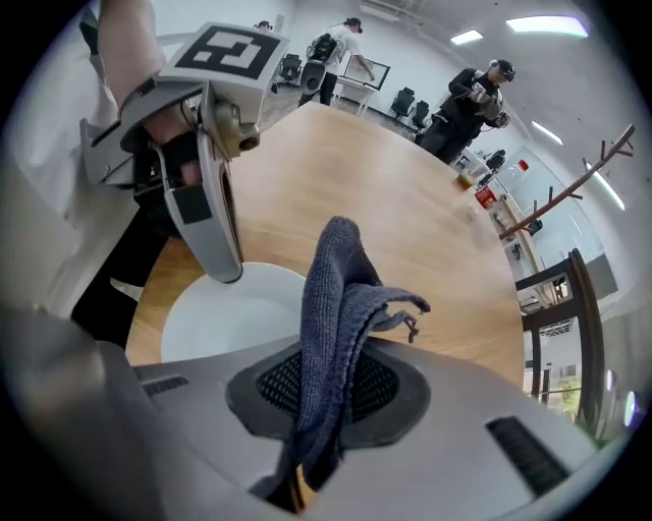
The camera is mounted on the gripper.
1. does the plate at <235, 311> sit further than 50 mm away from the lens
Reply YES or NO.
YES
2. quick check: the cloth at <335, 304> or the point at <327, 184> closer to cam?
the cloth at <335, 304>
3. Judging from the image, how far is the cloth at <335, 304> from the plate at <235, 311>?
88 mm
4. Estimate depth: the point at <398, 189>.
263 mm
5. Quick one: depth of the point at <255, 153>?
207 mm
